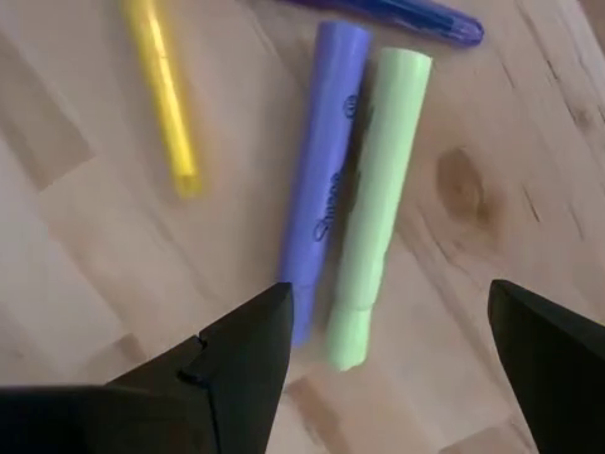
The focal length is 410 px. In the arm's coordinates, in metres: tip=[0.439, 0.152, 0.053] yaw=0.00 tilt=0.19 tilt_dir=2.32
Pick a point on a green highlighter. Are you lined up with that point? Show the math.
Green highlighter: at (376, 202)
Spot straight below the gripper: (402, 243)
Error right in the picture ~ -0.009 m
Error up in the picture ~ 0.019 m
Picture right, in the arm's axes = (cos(yaw), sin(yaw)) = (cos(0.00), sin(0.00)) = (1.000, 0.000)
Picture up, in the arm's axes = (-sin(yaw), cos(yaw)) = (0.000, 1.000)
Move = error right * picture right + error up * picture up = -0.009 * (1.000, 0.000) + 0.019 * (0.000, 1.000) = (-0.009, 0.019) m
New position = tip + move = (0.439, 0.152) + (-0.009, 0.019) = (0.430, 0.171) m
Length of the move = sqrt((-0.009)**2 + 0.019**2) = 0.021 m
Lined up (within 0.02 m)? 0.021 >= 0.02, so no
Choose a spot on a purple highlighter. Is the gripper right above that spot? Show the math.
Purple highlighter: at (325, 177)
Spot straight below the gripper: (402, 243)
Error right in the picture ~ -0.027 m
Error up in the picture ~ 0.028 m
Picture right, in the arm's axes = (cos(yaw), sin(yaw)) = (cos(0.00), sin(0.00)) = (1.000, 0.000)
Picture up, in the arm's axes = (-sin(yaw), cos(yaw)) = (0.000, 1.000)
Move = error right * picture right + error up * picture up = -0.027 * (1.000, 0.000) + 0.028 * (0.000, 1.000) = (-0.027, 0.028) m
New position = tip + move = (0.439, 0.152) + (-0.027, 0.028) = (0.412, 0.180) m
Length of the move = sqrt((-0.027)**2 + 0.028**2) = 0.039 m
Lined up (within 0.02 m)? 0.039 >= 0.02, so no
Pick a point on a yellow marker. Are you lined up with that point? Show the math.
Yellow marker: at (161, 95)
Spot straight below the gripper: (402, 243)
Error right in the picture ~ -0.088 m
Error up in the picture ~ 0.056 m
Picture right, in the arm's axes = (cos(yaw), sin(yaw)) = (cos(0.00), sin(0.00)) = (1.000, 0.000)
Picture up, in the arm's axes = (-sin(yaw), cos(yaw)) = (0.000, 1.000)
Move = error right * picture right + error up * picture up = -0.088 * (1.000, 0.000) + 0.056 * (0.000, 1.000) = (-0.088, 0.056) m
New position = tip + move = (0.439, 0.152) + (-0.088, 0.056) = (0.351, 0.208) m
Length of the move = sqrt((-0.088)**2 + 0.056**2) = 0.104 m
Lined up (within 0.02 m)? 0.104 >= 0.02, so no
